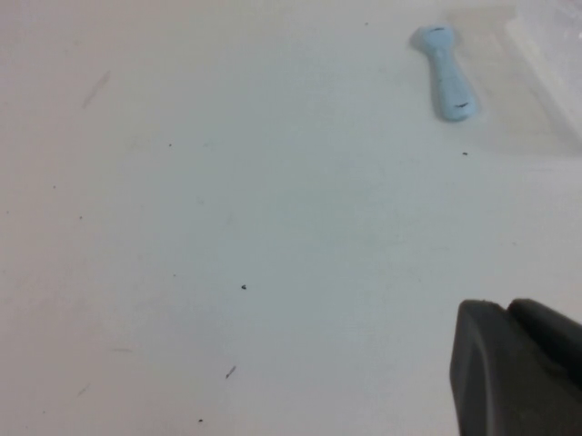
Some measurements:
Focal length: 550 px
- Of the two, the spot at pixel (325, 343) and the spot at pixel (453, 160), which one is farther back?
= spot at pixel (453, 160)
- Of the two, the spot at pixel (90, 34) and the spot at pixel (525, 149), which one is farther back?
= spot at pixel (90, 34)
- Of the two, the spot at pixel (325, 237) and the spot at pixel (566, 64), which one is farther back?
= spot at pixel (566, 64)
